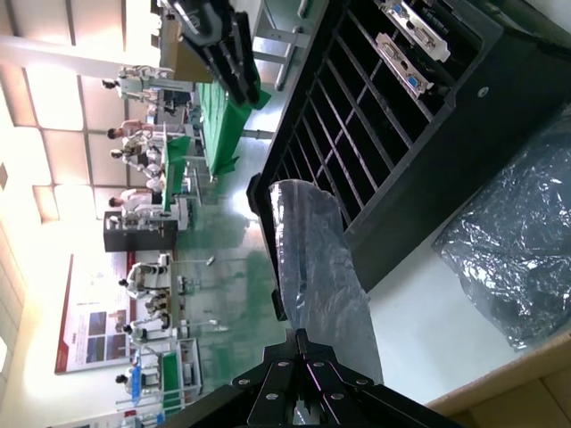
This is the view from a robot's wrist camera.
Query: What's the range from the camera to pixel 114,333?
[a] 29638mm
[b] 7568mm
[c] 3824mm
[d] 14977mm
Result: [b]
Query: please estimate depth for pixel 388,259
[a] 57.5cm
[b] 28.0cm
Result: [a]
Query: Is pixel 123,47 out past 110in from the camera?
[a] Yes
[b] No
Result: [a]
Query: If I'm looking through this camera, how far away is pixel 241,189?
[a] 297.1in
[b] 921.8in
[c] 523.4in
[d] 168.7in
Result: [d]
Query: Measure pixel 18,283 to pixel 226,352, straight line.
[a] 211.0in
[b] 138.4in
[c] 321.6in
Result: [a]
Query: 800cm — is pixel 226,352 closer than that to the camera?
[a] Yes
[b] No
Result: [a]
